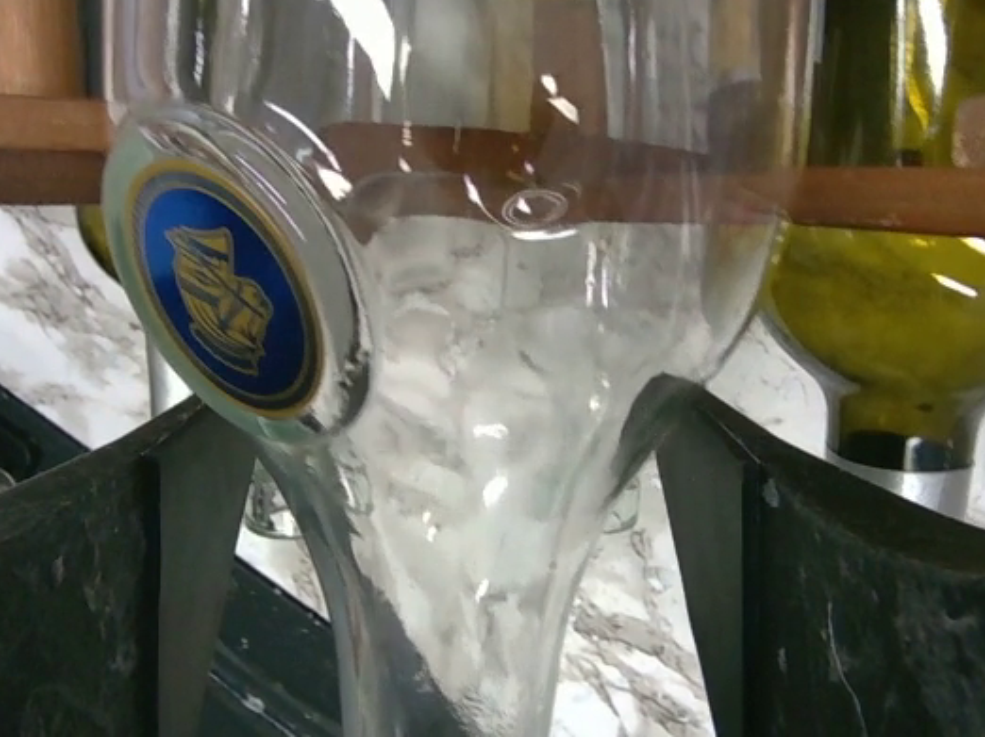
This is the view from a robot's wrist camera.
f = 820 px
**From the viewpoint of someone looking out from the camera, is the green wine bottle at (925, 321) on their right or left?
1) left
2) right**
2

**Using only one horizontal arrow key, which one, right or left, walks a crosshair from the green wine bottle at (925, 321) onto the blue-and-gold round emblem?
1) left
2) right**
1

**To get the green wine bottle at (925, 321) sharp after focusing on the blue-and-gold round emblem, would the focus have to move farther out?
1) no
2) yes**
2

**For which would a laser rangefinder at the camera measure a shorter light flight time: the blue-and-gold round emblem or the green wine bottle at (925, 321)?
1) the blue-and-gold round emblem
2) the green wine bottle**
1

